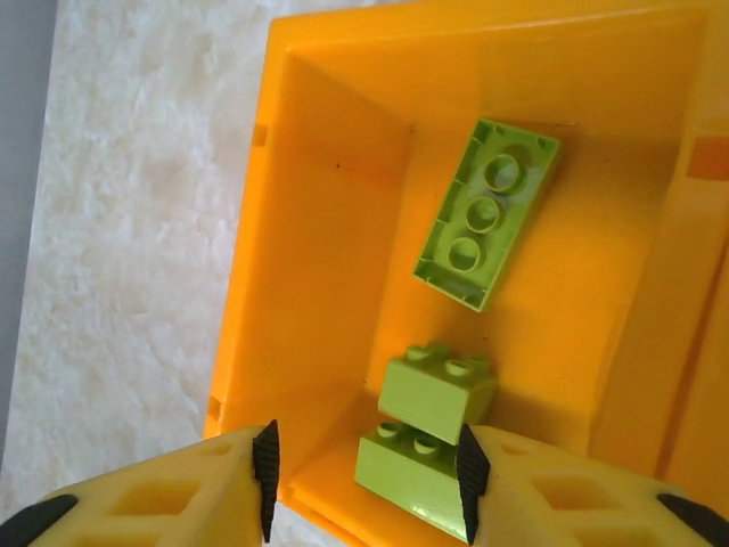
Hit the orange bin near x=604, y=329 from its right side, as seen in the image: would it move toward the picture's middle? yes
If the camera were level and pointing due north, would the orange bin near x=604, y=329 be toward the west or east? east
